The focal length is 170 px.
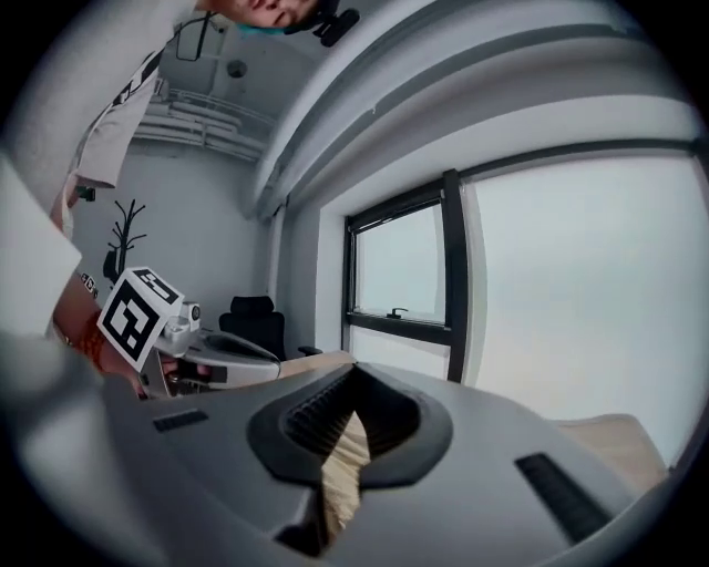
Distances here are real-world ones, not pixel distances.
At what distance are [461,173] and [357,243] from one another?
3.089 ft

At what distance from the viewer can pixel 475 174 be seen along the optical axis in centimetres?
67.5

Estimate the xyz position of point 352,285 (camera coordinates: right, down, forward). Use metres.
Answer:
(-0.007, 0.043, 1.412)

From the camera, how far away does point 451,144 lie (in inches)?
21.95

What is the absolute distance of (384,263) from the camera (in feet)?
4.023

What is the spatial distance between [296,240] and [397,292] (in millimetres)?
1131

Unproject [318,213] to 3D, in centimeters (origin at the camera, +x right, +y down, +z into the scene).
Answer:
(-28.7, -54.8, 129.4)

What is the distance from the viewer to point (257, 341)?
1157 millimetres

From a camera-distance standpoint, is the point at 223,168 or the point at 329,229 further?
the point at 223,168

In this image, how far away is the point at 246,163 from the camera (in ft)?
5.667

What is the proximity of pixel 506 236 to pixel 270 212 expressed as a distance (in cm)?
207.3

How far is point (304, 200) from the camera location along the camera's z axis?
1567 millimetres

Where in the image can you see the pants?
(345, 471)

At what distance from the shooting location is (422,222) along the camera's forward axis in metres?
0.992

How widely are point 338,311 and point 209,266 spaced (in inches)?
61.29

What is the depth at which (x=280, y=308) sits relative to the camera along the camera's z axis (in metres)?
1.745
